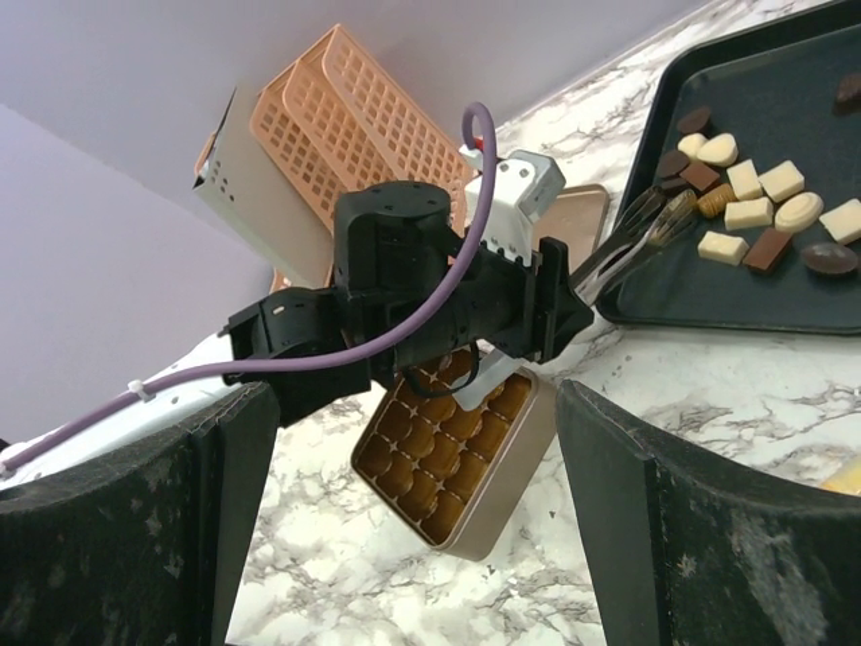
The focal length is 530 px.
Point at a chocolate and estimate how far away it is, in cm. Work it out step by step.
Location: (772, 245)
Endpoints: (753, 270), (783, 232)
Size in the image = sqrt((783 - 753)**2 + (270 - 232)**2) = 48 px
Real size ~ 4.0 cm
Distance from the camera = focal length * real size / size in the image = 530 * 4.0 / 48 = 44.2 cm
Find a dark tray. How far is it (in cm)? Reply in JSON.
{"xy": [767, 80], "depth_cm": 52.3}
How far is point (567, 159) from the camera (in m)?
0.67
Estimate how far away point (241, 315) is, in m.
0.36
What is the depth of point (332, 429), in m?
0.74
